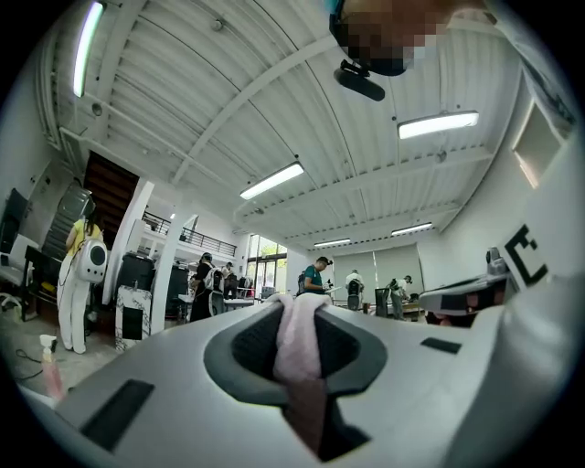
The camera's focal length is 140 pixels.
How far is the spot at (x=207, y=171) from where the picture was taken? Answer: 185.7 centimeters
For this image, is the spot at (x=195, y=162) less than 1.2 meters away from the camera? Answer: no
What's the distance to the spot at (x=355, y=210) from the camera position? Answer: 317.9 centimeters
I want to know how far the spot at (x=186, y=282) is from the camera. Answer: 231.6 centimeters
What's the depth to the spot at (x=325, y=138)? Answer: 157.9 centimeters
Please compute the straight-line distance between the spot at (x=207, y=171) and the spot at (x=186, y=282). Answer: 216.9 centimeters
